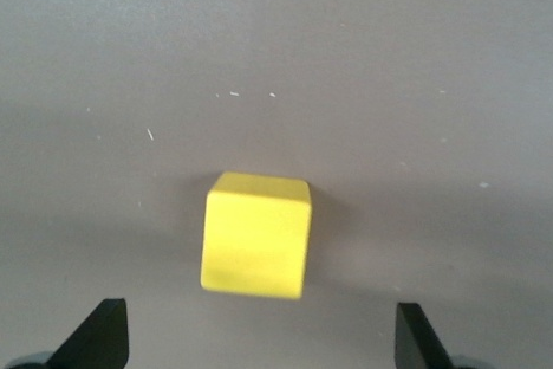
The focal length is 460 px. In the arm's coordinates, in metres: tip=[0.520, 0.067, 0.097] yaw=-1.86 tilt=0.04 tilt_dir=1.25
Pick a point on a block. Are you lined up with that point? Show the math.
Block: pixel (255, 234)
Where the gripper would land: (277, 255)
Error right in the image ~ -0.010 m
Error up in the image ~ 0.010 m
Image right, in the arm's axes = (cos(yaw), sin(yaw)) = (cos(-1.86), sin(-1.86)) = (-0.285, -0.958)
Image up, in the arm's axes = (-sin(yaw), cos(yaw)) = (0.958, -0.285)
Move = error right * image right + error up * image up = -0.010 * (-0.285, -0.958) + 0.010 * (0.958, -0.285) = (0.012, 0.007) m
Target = tip + move = (0.520, 0.067) + (0.012, 0.007) = (0.532, 0.074) m
Distance to move = sqrt(0.012**2 + 0.007**2) = 0.014 m
Lined up (within 0.02 m)? 0.014 < 0.02, so yes
